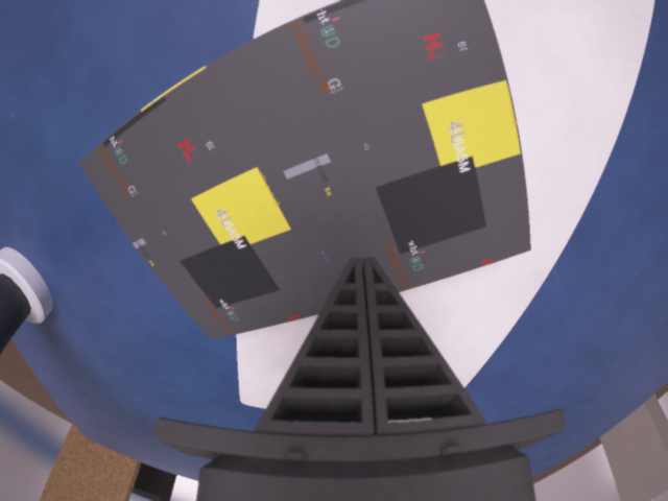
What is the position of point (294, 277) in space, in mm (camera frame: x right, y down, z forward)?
(-21, 14, 173)

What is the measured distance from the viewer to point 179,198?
0.488ft

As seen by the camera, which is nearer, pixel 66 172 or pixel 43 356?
pixel 66 172

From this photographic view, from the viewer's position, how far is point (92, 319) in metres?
0.26

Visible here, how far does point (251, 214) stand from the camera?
153 millimetres

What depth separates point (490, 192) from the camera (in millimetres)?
140

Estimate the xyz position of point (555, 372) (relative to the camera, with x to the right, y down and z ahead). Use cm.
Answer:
(23.6, 12.9, 27.4)

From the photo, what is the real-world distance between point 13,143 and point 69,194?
2.92 inches

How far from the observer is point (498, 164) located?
132 millimetres

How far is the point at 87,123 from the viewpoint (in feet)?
0.50

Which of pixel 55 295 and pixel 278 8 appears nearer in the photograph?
pixel 278 8

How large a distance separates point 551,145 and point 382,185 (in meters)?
0.11

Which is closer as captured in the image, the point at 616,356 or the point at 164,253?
the point at 164,253

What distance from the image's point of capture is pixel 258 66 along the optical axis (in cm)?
11.3

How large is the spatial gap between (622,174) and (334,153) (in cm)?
19.4

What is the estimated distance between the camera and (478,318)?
227 millimetres

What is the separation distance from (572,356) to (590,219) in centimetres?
17.0
